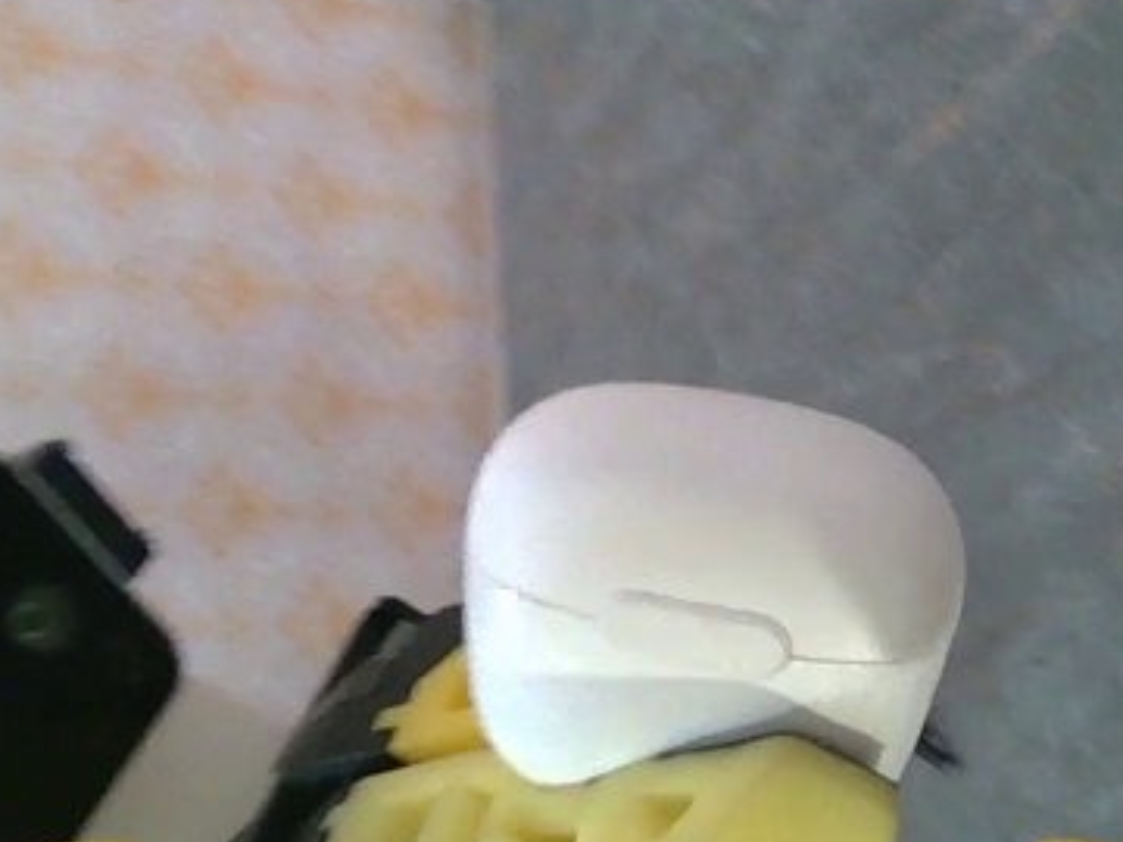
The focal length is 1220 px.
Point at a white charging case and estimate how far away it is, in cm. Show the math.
Pixel: (697, 562)
Endpoints: (466, 583), (962, 583)
Size in the image = 962 - 466 = 496 px
Real size: about 4.4 cm
Distance from the camera = focal length * real size / size in the image = 1220 * 4.4 / 496 = 10.8 cm
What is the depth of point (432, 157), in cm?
87.2
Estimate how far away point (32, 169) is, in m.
0.742
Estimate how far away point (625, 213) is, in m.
0.639
